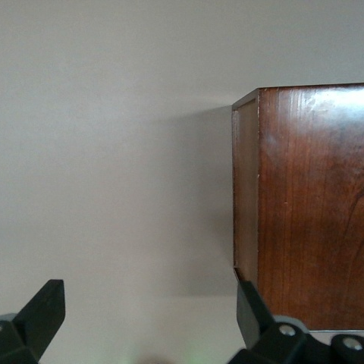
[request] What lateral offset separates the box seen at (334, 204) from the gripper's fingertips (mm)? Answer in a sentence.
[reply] Centering the tool tip on the box seen at (334, 204) calls for a sideways translation of 231 millimeters to the right.
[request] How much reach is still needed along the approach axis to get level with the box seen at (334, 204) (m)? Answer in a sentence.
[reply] The box seen at (334, 204) lies ahead of the gripper tips, along the gripper axis, by 0.230 meters.
